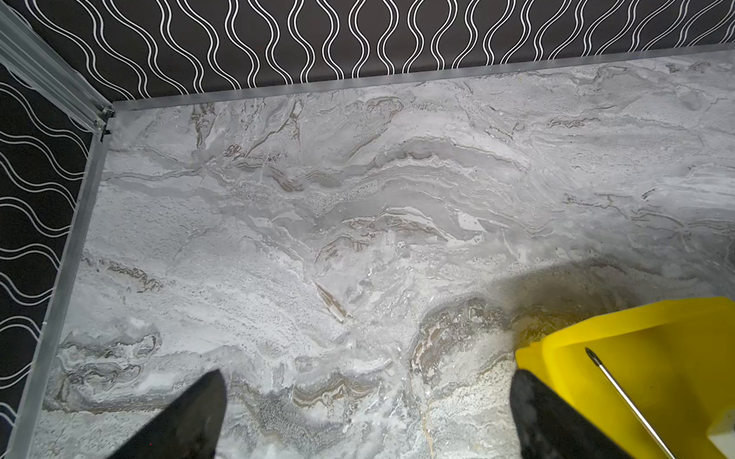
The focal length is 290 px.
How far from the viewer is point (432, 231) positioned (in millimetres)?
356

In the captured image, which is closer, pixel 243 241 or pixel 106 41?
pixel 243 241

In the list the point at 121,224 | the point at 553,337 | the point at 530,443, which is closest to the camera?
the point at 530,443

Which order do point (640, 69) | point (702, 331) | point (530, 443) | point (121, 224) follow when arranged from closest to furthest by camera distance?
point (530, 443), point (702, 331), point (121, 224), point (640, 69)

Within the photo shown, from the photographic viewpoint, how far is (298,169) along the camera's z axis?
389 millimetres

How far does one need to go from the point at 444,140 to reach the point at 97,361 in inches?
18.34

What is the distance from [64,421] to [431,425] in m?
0.355

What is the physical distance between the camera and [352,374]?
0.301m

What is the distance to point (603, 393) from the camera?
289 mm

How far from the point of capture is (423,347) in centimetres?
31.0

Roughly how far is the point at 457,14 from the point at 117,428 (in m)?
0.603

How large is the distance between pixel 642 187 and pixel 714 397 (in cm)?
22.4

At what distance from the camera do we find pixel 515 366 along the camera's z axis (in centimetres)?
30.1

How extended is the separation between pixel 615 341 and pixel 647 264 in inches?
4.03

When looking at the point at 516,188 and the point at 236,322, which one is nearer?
the point at 236,322

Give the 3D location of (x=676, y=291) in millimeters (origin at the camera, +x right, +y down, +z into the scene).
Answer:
(346, 65, 326)

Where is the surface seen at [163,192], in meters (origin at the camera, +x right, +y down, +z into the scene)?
(-0.262, -0.044, 0.380)

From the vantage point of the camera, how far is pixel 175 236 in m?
0.358

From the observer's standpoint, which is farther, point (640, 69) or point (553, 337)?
point (640, 69)

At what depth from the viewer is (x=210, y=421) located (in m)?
0.088

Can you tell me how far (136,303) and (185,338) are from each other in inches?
2.84

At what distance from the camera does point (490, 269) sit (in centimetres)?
33.8

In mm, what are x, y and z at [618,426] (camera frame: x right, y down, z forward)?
(239, 175, 279)
